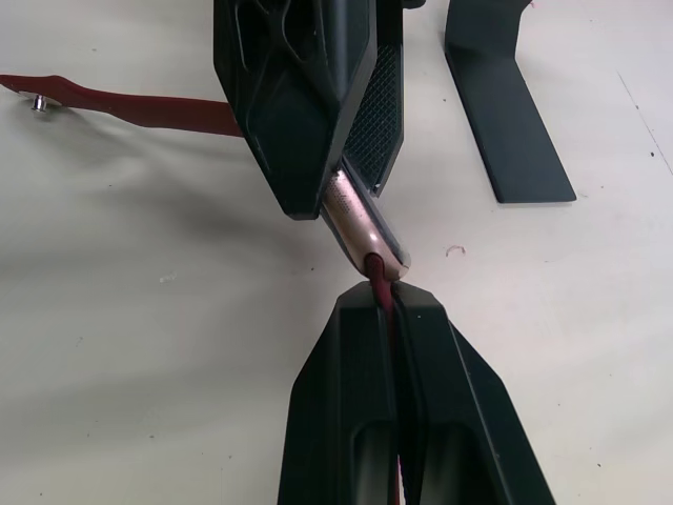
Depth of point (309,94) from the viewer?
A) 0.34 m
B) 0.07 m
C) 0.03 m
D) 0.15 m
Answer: B
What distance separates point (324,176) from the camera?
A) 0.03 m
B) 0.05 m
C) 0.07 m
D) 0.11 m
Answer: C
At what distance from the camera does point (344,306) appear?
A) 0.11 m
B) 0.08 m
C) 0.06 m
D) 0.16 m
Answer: B
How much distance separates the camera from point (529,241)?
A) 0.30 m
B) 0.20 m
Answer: B
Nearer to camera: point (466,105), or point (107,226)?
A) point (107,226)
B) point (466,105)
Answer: A
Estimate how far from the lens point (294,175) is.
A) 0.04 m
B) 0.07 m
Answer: B
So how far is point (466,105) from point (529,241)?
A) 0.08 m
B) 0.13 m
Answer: A
